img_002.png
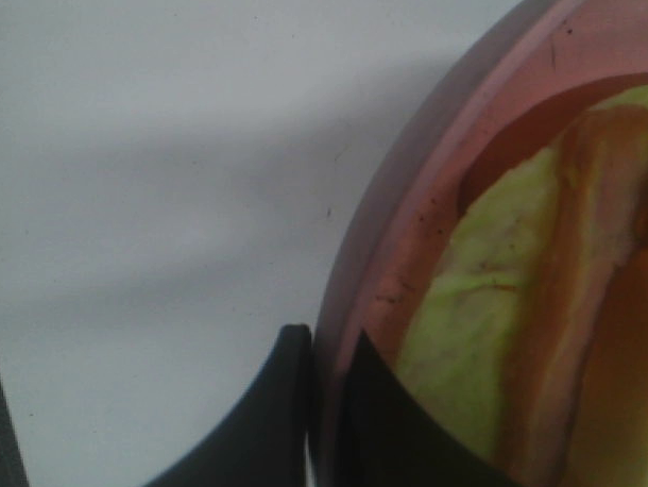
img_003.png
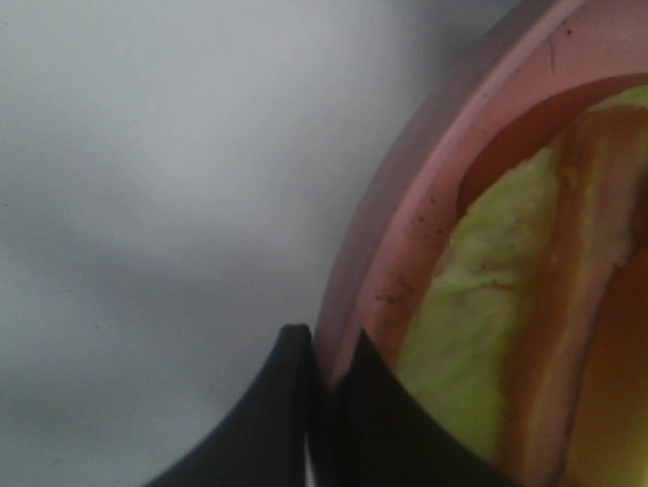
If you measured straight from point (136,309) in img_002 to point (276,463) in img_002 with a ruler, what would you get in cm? 21.3 cm
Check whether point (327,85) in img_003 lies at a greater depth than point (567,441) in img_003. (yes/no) yes
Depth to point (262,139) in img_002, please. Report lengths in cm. 25.2 cm
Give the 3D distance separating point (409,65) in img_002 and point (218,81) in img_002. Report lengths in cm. 9.6 cm
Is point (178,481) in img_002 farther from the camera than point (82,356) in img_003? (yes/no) no
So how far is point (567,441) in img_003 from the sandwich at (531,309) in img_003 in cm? 3.1 cm
